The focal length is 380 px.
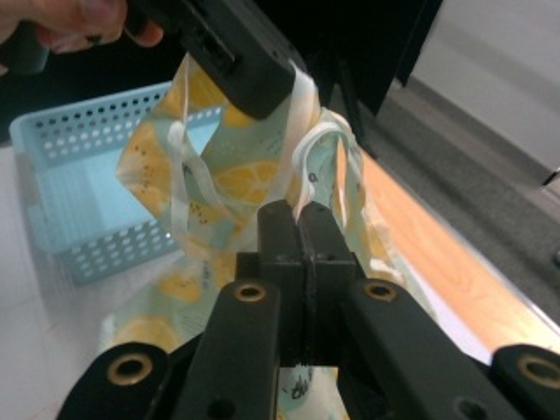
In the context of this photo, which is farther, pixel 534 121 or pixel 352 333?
pixel 534 121

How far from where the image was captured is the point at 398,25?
1.313m

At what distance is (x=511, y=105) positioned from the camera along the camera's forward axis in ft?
5.077

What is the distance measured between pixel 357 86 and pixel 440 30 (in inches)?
18.90

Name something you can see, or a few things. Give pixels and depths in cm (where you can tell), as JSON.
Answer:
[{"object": "bag", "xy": [237, 184]}, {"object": "blue basket", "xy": [79, 175], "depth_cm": 48.2}, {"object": "white strap", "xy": [312, 139]}]

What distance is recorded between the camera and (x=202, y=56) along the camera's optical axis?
129 millimetres

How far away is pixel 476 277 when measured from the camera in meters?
0.485

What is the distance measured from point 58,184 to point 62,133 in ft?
0.213

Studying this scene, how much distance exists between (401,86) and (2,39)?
1970 millimetres

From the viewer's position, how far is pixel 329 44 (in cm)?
150.4

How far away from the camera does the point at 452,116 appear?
1.761m

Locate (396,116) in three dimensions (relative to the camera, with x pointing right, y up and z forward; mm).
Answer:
(521, 422, 1745)

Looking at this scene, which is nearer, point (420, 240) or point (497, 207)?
point (420, 240)

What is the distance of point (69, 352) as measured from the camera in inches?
13.66

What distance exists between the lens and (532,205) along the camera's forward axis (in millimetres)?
1484

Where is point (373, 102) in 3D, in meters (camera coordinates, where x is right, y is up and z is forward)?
(0.371, 0.429, 1.538)

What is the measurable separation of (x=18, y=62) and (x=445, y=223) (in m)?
1.397

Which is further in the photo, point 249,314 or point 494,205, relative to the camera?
point 494,205
